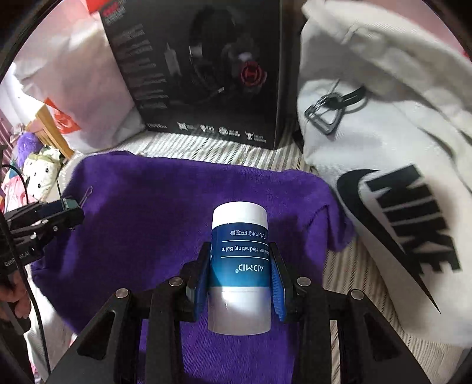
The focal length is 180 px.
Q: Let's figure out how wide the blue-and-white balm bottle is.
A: 3.2cm
